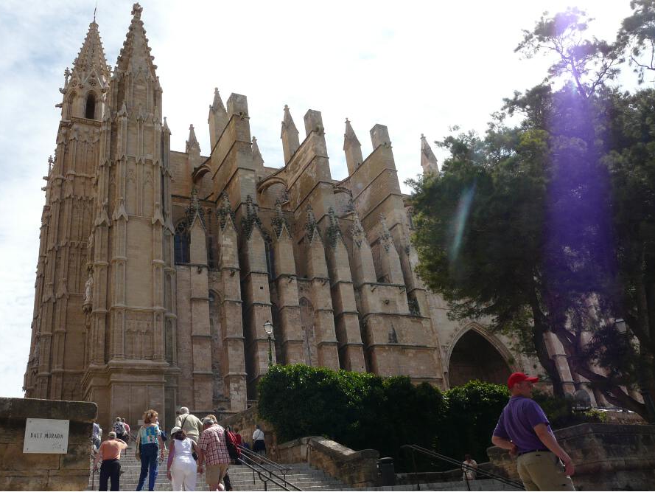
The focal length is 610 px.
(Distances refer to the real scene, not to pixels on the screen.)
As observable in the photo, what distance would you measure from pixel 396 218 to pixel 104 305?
14354 millimetres

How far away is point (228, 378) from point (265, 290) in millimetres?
3985

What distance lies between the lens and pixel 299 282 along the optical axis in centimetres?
2578

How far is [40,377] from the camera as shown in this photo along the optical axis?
22.7m

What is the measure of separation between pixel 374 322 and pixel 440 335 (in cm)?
354

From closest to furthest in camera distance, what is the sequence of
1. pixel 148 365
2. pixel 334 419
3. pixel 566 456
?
1. pixel 566 456
2. pixel 334 419
3. pixel 148 365

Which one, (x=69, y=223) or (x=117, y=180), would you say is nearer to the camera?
(x=117, y=180)

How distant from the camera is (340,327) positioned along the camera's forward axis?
25.4 m

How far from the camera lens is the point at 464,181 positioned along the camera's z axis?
13.8 metres

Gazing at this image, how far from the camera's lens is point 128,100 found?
2364 centimetres

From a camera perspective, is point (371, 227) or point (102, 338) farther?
point (371, 227)

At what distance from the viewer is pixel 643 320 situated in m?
11.9

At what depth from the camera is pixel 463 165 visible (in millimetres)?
14038

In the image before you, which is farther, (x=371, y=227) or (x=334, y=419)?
(x=371, y=227)

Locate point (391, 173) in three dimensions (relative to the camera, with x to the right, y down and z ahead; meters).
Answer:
(3.11, -3.51, 29.78)

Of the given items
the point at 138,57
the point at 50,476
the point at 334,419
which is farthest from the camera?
the point at 138,57

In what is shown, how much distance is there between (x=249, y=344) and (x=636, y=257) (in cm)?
1525

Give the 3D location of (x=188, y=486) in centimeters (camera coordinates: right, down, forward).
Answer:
(-150, 259, 656)

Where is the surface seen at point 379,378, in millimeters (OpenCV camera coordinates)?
(1400, 3585, 16658)

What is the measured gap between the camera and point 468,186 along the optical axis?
1383 centimetres

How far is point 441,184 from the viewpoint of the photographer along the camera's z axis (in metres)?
14.3

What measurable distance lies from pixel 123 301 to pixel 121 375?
242 centimetres

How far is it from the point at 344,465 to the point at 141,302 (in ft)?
35.9
